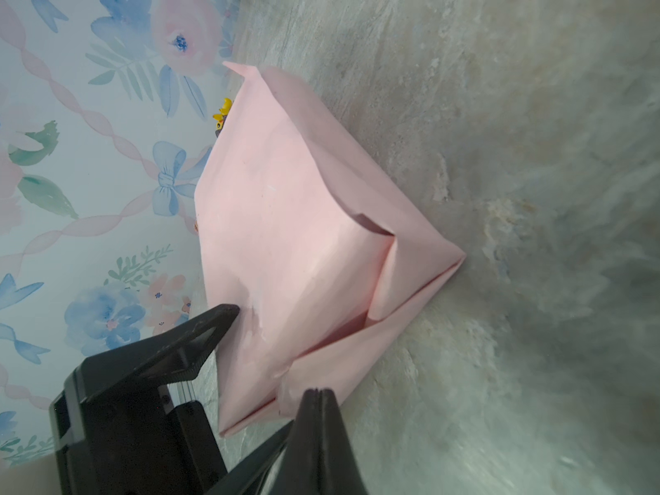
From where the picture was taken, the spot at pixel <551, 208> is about 4.4 inches away.
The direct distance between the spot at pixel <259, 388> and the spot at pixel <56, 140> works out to 23.5 inches.
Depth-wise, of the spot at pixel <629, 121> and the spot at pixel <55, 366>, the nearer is the spot at pixel <629, 121>.
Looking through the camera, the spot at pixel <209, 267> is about 7.8 inches away.
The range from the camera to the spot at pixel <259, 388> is 5.1 inches.
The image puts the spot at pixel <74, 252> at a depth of 19.7 inches.
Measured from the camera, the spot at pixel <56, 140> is 18.0 inches away.
